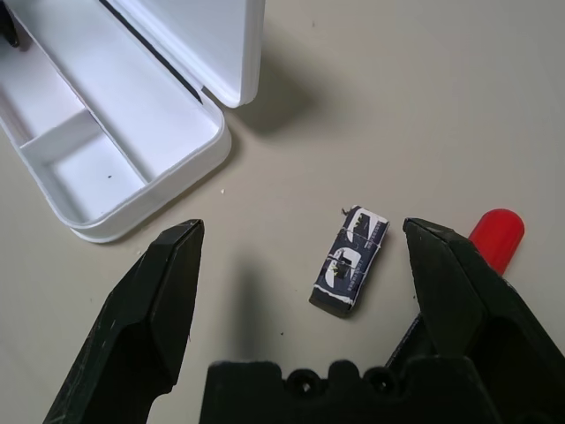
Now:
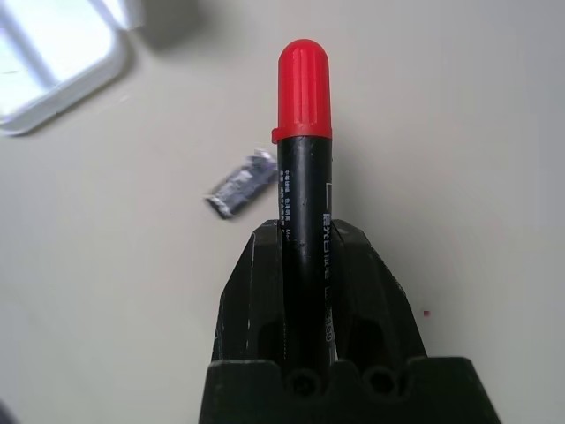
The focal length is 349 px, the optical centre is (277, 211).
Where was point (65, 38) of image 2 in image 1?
[168, 133]
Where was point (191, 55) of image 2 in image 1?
[300, 135]
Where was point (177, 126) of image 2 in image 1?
[291, 212]
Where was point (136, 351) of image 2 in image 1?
out of view
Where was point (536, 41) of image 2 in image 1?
out of view
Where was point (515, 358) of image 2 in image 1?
out of view
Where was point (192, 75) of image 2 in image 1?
[304, 155]
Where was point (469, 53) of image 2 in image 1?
out of view
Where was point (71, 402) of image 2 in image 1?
out of view
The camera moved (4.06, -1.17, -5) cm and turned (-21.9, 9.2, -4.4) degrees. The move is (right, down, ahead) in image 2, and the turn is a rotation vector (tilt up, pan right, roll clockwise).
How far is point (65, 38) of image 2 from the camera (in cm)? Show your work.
In image 1: (168, 133)
Lens distortion: small
Without the rotation = (168, 133) rotated by (21.9, -9.2, 4.4) degrees = (87, -56)
Shift in y = -56 - 38 = -94 px
Pixels from centre = -56 - 211 = -267 px
Depth = (focal length * move down - pixels from centre * move ahead) / shift = (349 * (-1.17) - (-267) * (-5)) / (-94) = (-408.33 - 1335) / (-94) = -1743.33 / (-94) = 18.5 cm
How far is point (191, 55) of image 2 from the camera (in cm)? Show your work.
In image 1: (300, 135)
Lens distortion: small
Without the rotation = (300, 135) rotated by (21.9, -9.2, 4.4) degrees = (255, -26)
Shift in y = -26 - 55 = -81 px
Pixels from centre = -26 - 211 = -237 px
Depth = (focal length * move down - pixels from centre * move ahead) / shift = (349 * (-1.17) - (-237) * (-5)) / (-81) = (-408.33 - 1185) / (-81) = -1593.33 / (-81) = 19.7 cm
